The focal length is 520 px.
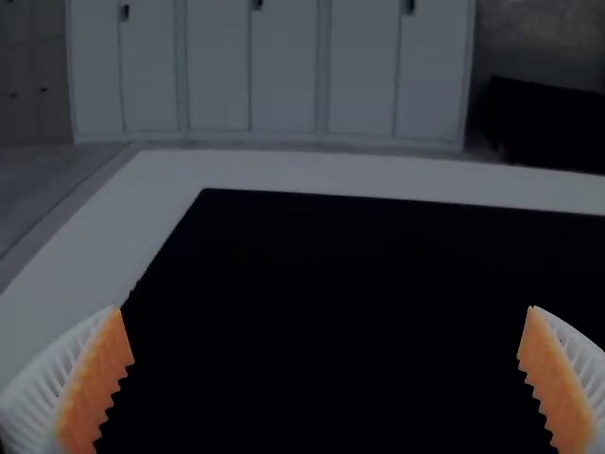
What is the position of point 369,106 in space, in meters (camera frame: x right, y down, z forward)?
(0.272, -0.901, 3.532)

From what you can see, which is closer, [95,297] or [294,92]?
[95,297]

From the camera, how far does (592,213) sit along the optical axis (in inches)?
33.57

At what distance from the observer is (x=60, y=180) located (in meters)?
3.10

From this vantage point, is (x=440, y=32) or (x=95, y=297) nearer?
(x=95, y=297)

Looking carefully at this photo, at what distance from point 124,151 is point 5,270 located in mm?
1698

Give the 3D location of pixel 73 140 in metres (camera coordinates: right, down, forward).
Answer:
(-2.131, -0.794, 3.773)

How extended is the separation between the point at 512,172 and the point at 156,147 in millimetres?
3091

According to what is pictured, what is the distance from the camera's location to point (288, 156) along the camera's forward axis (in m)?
1.05

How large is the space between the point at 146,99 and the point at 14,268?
190.2 cm

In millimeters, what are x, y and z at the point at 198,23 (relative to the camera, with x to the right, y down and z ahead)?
(-926, -1505, 3301)

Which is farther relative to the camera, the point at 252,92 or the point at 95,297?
the point at 252,92

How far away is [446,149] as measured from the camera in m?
3.60

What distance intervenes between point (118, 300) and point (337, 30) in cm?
309.2

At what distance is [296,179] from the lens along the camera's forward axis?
0.94 metres

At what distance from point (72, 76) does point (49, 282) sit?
143.25 inches

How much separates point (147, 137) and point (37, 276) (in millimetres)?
3398

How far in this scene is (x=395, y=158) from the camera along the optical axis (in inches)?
41.78

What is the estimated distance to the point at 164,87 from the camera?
139.79 inches

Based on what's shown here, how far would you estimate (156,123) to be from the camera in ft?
12.13

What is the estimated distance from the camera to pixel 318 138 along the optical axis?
11.998 feet
